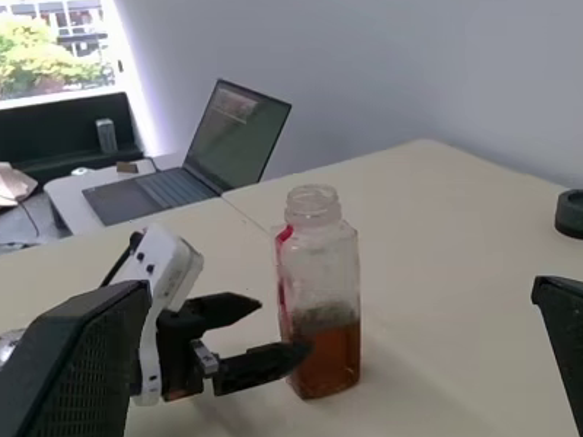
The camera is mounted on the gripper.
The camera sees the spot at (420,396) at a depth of 41.7 cm.
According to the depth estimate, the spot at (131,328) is 9.2 cm from the camera.
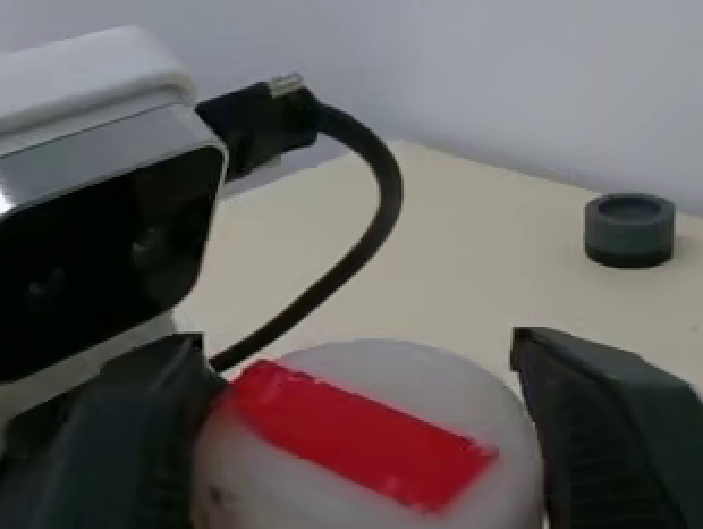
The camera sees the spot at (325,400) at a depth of 9.1 cm.
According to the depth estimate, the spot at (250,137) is 16.0 cm from the camera.
